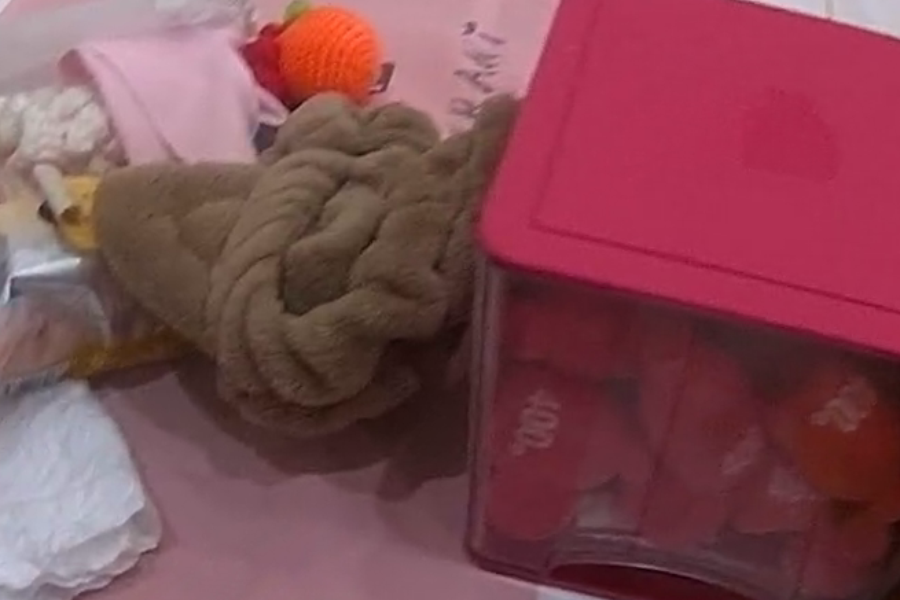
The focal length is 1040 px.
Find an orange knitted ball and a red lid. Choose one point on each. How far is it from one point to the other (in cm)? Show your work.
Orange knitted ball: at (326, 52), depth ≈ 37.6 cm
Red lid: at (706, 151), depth ≈ 20.6 cm
Gap across the image ≈ 12.2 cm
Depth gap = 37.6 - 20.6 = 17.0 cm
Straight-line distance = sqrt(gap across the image^2 + depth gap^2) = sqrt(12.2^2 + 17.0^2) = 20.9 cm
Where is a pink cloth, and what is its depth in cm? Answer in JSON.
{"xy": [180, 95], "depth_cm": 32.5}
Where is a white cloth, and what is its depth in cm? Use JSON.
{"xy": [51, 516], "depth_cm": 26.9}
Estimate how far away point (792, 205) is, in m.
0.20
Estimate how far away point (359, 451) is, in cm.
30.0
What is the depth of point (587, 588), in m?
0.27
